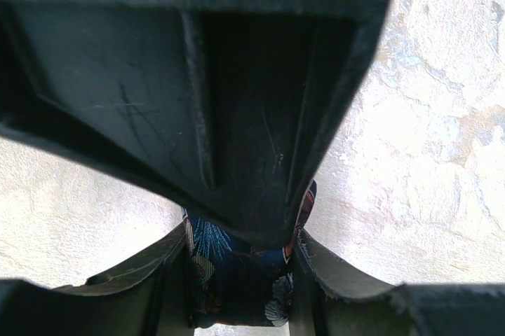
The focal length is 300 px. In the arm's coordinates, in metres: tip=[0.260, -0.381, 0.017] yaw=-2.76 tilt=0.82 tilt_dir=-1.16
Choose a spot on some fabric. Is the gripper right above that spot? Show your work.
Fabric: pixel (239, 278)
Spot straight below the gripper: (244, 219)
Gap right in the image ≈ 0.001 m
Gap up in the image ≈ -0.013 m
Image right, in the arm's axes = (cos(yaw), sin(yaw)) = (cos(-2.76), sin(-2.76)) = (-0.928, -0.372)
Image up, in the arm's axes = (-sin(yaw), cos(yaw)) = (0.372, -0.928)
Move = gap right · image right + gap up · image up = 0.001 · (-0.928, -0.372) + (-0.013) · (0.372, -0.928) = (-0.006, 0.012) m
Target = tip + move = (0.260, -0.381) + (-0.006, 0.012) = (0.254, -0.369) m
Distance to move = √((-0.006)² + 0.012²) = 0.013 m
Lined up (within 0.02 m)? 0.013 < 0.02, so yes
